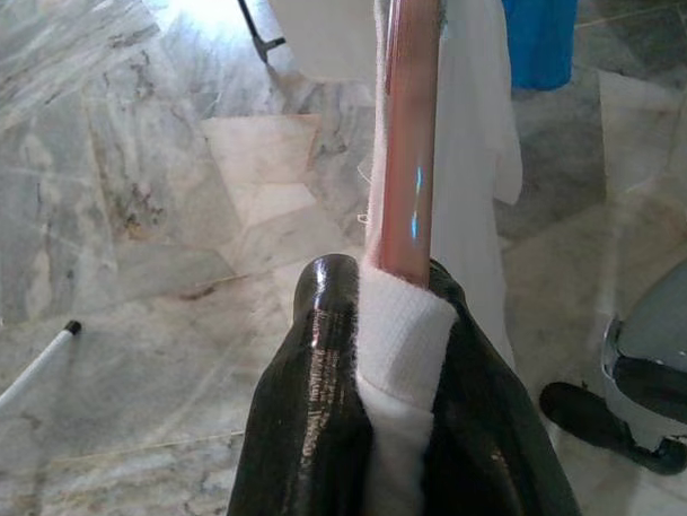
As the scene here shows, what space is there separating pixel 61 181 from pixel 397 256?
4.705 feet

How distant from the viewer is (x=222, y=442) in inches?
32.40

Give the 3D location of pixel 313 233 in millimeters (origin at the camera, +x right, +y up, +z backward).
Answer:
(-63, 52, -966)

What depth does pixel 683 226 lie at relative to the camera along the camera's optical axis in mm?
801

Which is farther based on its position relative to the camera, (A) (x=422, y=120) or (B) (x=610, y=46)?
(B) (x=610, y=46)

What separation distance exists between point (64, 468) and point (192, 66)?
42.35 inches

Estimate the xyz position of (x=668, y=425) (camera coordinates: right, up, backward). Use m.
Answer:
(0.287, -0.147, -0.406)

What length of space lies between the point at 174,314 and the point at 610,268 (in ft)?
2.755

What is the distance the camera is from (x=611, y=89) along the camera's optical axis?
951mm

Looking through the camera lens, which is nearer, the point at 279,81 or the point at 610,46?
the point at 610,46

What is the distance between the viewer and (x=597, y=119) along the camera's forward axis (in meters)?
0.931

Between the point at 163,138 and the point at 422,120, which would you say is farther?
the point at 163,138

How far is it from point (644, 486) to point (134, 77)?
5.101ft

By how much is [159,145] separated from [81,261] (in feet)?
1.172

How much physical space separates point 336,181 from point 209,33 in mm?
764

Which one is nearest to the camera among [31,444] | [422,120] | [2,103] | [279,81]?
[422,120]

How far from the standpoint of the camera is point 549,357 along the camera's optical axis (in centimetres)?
74.0

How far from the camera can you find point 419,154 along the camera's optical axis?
0.065 m

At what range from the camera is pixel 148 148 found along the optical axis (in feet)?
4.004

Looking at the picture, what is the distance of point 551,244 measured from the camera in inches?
32.96

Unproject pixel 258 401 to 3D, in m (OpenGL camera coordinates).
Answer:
(-0.012, -0.020, -0.064)

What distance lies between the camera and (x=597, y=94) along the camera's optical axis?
3.133 ft

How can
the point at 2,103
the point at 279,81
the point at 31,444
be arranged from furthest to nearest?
1. the point at 2,103
2. the point at 279,81
3. the point at 31,444
